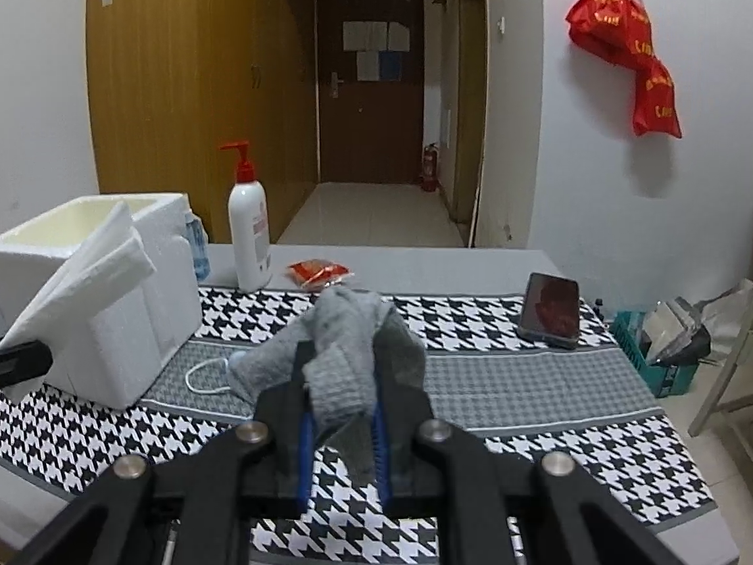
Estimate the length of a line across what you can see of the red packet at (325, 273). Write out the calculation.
Real size ≈ 8.3 cm
Opposite edges: (291, 279), (349, 270)
Size in pixels = √((349 − 291)² + (279 − 270)²) = 59 px
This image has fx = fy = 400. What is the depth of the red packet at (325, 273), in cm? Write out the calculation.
Depth = focal length × real size / size in pixels = 400 × 8.3 / 59 = 56.3 cm
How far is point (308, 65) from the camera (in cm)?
340.5
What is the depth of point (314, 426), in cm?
8.8
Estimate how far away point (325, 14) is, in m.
3.491
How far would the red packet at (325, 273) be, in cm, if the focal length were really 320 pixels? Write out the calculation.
Depth = focal length × real size / size in pixels = 320 × 8.3 / 59 = 45.0 cm
